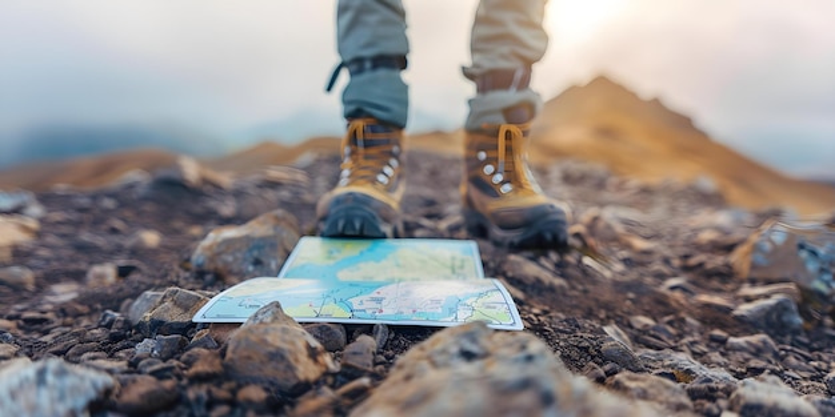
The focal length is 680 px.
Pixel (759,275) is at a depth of 111 centimeters.
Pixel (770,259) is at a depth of 111 centimeters.
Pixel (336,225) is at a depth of 97 centimeters.
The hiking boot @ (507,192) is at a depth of 104 centimeters.
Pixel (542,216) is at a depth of 100 centimeters.
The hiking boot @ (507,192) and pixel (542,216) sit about 7 centimeters from each other.
